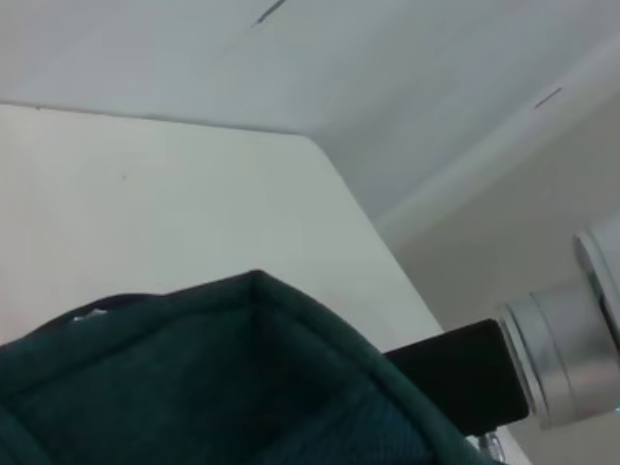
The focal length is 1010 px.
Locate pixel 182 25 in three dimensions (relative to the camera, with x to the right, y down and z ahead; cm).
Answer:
(-7.3, -11.9, 57.8)

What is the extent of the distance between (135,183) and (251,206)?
126mm

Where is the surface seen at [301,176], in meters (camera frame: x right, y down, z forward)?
(-0.007, -0.046, 0.828)

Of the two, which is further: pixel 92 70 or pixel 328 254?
pixel 328 254

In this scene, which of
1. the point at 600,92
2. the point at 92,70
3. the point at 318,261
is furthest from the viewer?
the point at 600,92

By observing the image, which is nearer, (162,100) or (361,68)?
(162,100)

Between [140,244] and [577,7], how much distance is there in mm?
576

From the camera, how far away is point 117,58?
571 millimetres

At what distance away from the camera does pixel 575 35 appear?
1.049 meters

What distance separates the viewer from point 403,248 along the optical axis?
1.521 metres

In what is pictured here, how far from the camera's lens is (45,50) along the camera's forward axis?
0.522 m

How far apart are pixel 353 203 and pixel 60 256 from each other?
1.376ft

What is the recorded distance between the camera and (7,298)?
459 mm

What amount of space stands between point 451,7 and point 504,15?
10.8 centimetres

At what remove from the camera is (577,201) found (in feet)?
4.720

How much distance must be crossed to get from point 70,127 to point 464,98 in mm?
544

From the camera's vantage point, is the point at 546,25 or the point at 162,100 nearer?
the point at 162,100

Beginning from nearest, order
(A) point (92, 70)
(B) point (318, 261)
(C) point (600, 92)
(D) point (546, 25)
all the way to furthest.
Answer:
1. (A) point (92, 70)
2. (B) point (318, 261)
3. (D) point (546, 25)
4. (C) point (600, 92)

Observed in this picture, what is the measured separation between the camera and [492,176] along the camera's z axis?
4.728 ft

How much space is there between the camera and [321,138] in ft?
2.995

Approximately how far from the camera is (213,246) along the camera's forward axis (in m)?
0.639

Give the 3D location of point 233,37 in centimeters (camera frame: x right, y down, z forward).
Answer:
(-4.8, -12.2, 62.8)

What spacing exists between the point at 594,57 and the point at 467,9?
41.7 cm
